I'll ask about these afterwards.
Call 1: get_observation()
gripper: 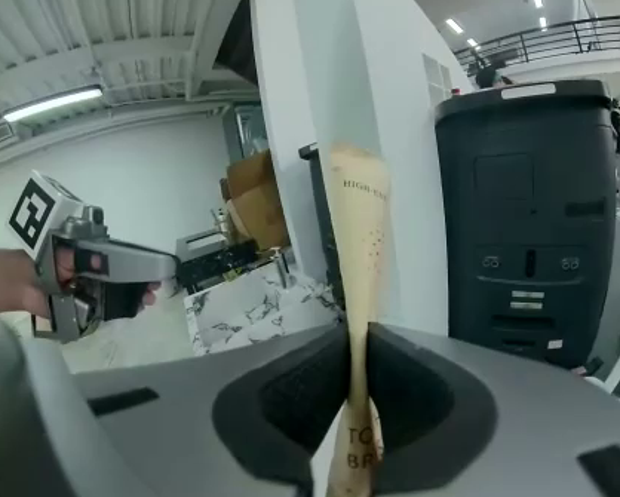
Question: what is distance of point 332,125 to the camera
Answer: Its depth is about 0.459 m.

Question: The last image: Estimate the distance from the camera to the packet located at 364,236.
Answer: The depth is 0.119 m.

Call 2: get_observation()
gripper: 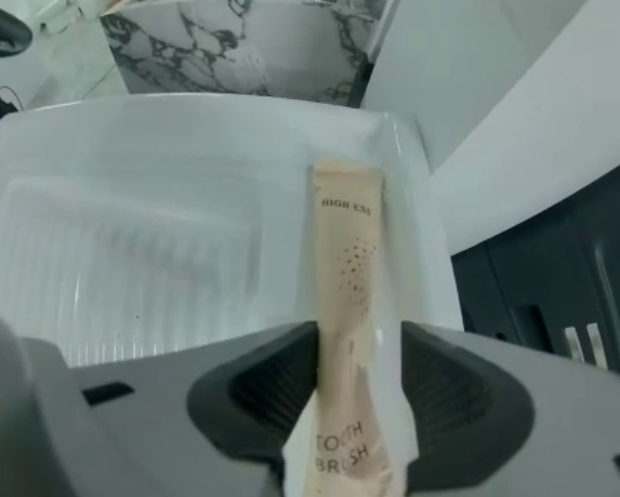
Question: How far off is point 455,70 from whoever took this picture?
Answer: Close to 0.100 m.

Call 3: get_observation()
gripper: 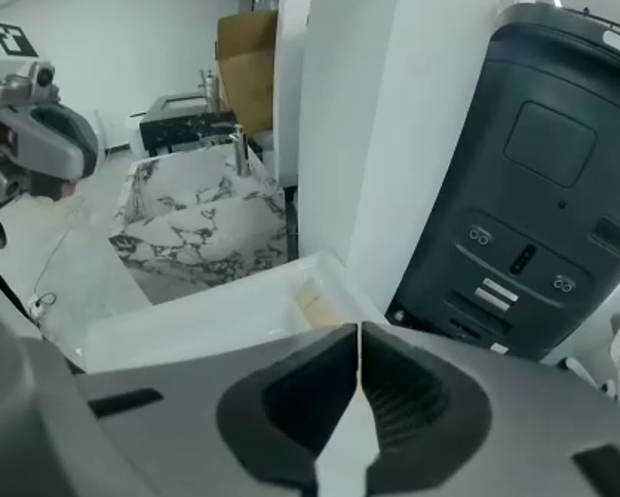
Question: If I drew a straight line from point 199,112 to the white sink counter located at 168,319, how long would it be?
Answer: The distance is about 1.215 m.

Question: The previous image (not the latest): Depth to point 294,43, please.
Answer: About 0.277 m.

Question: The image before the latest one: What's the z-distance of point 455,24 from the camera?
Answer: Approximately 0.087 m.

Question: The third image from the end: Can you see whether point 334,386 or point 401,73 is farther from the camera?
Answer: Point 401,73 sits farther back.

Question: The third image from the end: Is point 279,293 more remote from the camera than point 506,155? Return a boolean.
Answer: true

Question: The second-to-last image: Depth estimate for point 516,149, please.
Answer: 0.104 m from the camera.

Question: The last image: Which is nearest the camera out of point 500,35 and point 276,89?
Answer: Point 500,35 is closer to the camera.

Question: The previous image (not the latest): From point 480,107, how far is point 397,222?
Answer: Best guess: 0.087 m.

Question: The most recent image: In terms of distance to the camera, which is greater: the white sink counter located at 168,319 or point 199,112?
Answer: Point 199,112, I'd say.

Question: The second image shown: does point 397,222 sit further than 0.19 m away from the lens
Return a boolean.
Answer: false

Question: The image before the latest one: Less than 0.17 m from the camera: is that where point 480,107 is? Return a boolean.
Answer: true

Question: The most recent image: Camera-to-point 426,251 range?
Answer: The camera is 0.562 m from point 426,251.

